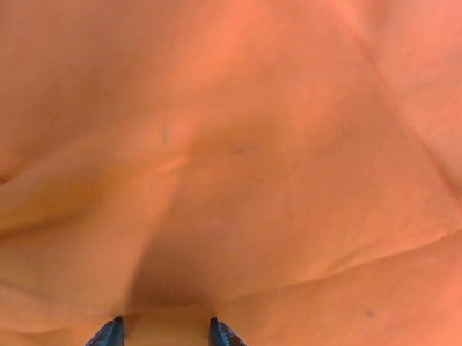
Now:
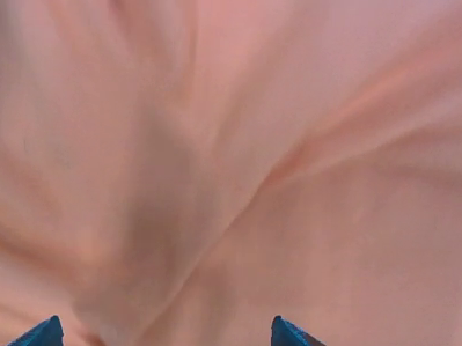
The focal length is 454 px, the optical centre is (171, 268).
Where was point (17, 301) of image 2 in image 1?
out of view
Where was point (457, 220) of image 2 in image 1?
out of view
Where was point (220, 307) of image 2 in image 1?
out of view
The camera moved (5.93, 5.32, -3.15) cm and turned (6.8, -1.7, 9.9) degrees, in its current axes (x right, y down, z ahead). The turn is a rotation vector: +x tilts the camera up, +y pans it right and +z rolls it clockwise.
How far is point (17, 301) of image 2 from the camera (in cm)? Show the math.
Match in image 1: out of view, so can't triangulate
Depth ≈ 18.8 cm
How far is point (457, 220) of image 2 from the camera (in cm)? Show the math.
Match in image 1: out of view, so can't triangulate
Depth ≈ 17.0 cm
